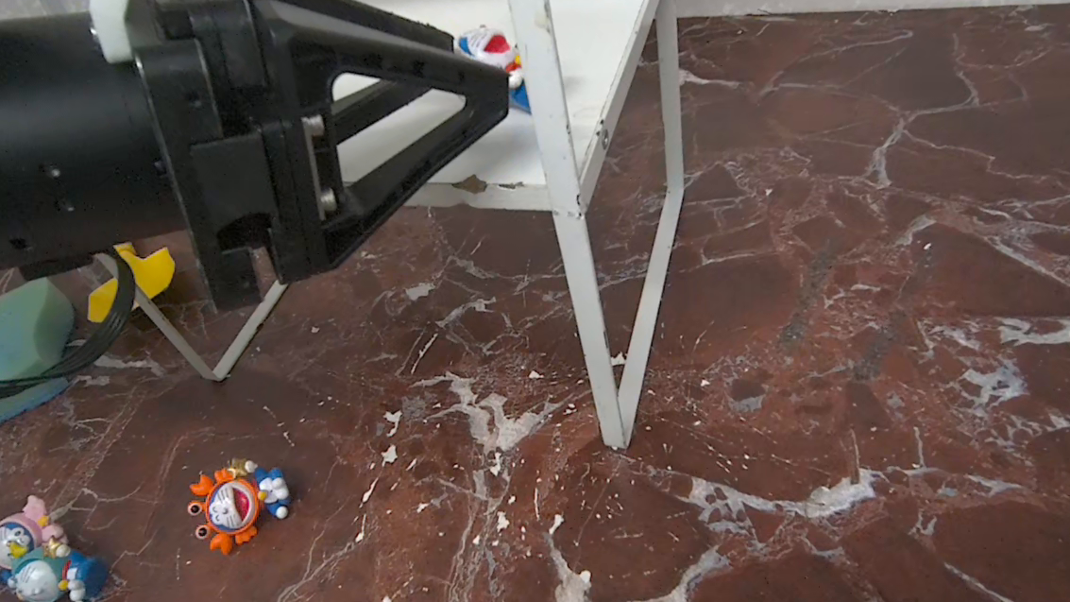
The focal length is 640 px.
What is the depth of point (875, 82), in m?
0.49
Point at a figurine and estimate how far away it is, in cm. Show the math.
Location: (240, 490)
Opposite edges: (218, 470), (256, 531)
Size in the image = √((256 − 218)² + (531 − 470)²) = 72 px
Actual size ≈ 3.8 cm
Distance from the camera = focal length × actual size ÷ size in the image = 640 × 3.8 ÷ 72 = 33.8 cm
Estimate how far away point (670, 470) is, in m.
0.33
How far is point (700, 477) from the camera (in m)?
0.32
